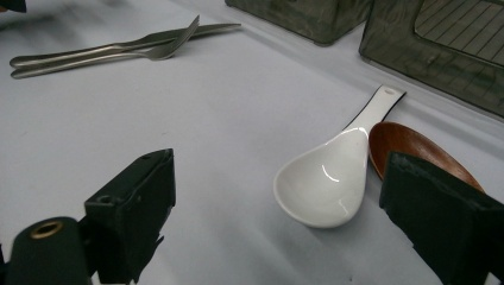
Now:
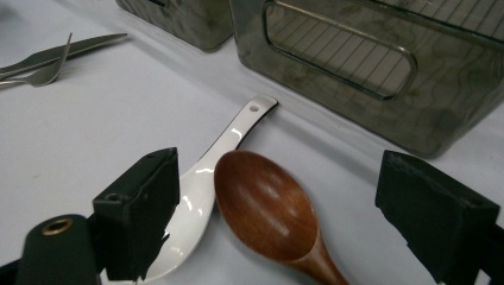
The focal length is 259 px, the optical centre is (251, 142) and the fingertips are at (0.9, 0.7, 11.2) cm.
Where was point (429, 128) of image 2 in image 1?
out of view
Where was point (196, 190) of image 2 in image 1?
[347, 155]
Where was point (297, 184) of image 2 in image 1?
[455, 160]
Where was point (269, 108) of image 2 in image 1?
[402, 94]
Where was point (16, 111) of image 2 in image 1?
[136, 78]
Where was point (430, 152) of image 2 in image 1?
out of view
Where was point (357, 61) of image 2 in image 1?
out of view
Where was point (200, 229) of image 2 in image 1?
[361, 190]
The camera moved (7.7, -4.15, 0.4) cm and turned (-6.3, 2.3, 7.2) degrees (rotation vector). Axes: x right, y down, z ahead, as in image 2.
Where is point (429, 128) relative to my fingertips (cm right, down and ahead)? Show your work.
Same point in image 1: out of view, so can't triangulate
Depth ≈ 12.7 cm
Right of the camera = (x - centre x) * depth / focal length = (429 - 251) * 12.7 / 259 = 8.7 cm
Down from the camera = (y - centre y) * depth / focal length = (128 - 142) * 12.7 / 259 = -0.7 cm
From the fingertips = (right, down, depth) - fingertips = (8.7, -0.7, 12.7) - (0.9, 0.7, 11.2) = (7.8, -1.4, 1.5) cm
Between the fingers? no
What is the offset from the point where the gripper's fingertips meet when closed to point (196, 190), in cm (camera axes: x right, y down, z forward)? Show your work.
Same point in image 1: (347, 155)
Lens distortion: small
Corrected for the turn = (347, 155) rotated by (6.3, -2.3, -7.2) degrees = (335, 115)
Parallax in x = 335 - 196 = 139 px
Pixels from centre = 335 - 251 = 84 px
Depth = (focal length * move right - pixels from centre * move ahead) / parallax = (259 * 7.7 - 84 * 0.4) / 139 = (1994.3 - 33.6) / 139 = 1960.7 / 139 = 14.1 cm
Right of the camera = (x - centre x) * depth / focal length = (196 - 251) * 14.1 / 259 = -3.0 cm
Down from the camera = (y - centre y) * depth / focal length = (190 - 142) * 14.1 / 259 = 2.6 cm
From the fingertips = (right, down, depth) - fingertips = (-3.0, 2.6, 14.1) - (0.9, 0.7, 11.2) = (-3.9, 1.9, 2.9) cm
Between the fingers? no
